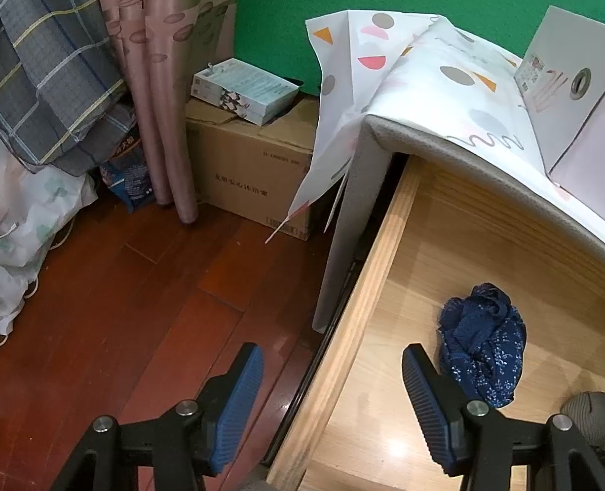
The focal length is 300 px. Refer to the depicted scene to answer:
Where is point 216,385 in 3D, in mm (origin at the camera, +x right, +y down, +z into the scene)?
(-28, 43, 85)

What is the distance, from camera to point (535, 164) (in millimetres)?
144

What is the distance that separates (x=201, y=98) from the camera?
52.6 centimetres

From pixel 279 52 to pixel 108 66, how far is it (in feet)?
1.115

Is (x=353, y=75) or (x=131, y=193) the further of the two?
(x=131, y=193)

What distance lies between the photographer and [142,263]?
0.603 meters

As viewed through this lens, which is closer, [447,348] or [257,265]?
[447,348]

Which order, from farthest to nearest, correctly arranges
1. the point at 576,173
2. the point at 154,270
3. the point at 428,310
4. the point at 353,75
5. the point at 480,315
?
the point at 154,270
the point at 353,75
the point at 428,310
the point at 480,315
the point at 576,173

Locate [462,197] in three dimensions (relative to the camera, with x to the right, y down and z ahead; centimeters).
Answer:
(16.7, -5.3, 28.6)

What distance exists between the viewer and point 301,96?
22.92 inches

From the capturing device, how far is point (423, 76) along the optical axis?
0.186 metres

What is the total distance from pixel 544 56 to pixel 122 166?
74.8 cm

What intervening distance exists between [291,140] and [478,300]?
378mm

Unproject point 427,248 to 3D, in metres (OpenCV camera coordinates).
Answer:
(0.118, 0.002, 0.271)

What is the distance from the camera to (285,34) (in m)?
0.488

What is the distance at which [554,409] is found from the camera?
0.590ft

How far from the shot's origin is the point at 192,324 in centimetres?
53.9

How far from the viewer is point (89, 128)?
0.410m

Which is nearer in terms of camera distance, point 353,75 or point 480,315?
point 480,315

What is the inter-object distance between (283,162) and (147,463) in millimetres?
478

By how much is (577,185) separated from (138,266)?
71.7cm

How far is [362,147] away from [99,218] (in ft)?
2.488

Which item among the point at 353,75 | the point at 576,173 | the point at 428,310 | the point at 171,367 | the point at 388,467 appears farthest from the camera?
the point at 171,367
